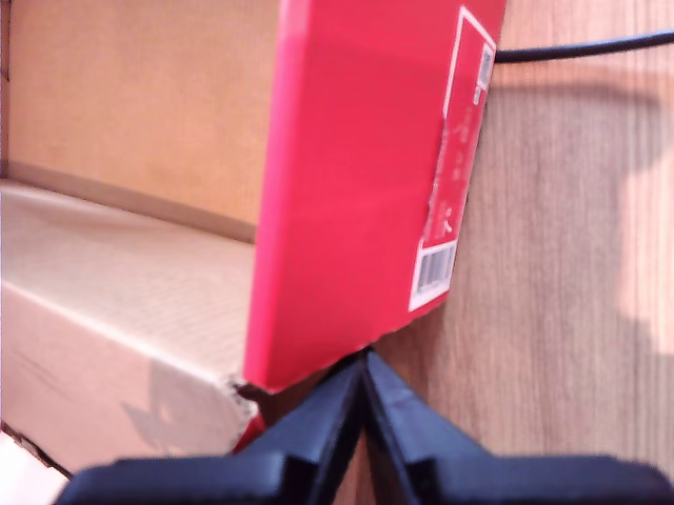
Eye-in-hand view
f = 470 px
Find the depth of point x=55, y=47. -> Approximately 29.8 centimeters
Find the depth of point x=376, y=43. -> Approximately 9.6 centimeters
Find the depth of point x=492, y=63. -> Approximately 16.7 centimeters
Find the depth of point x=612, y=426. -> Approximately 16.3 centimeters
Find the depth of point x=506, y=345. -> Approximately 17.9 centimeters
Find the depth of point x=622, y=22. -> Approximately 15.3 centimeters
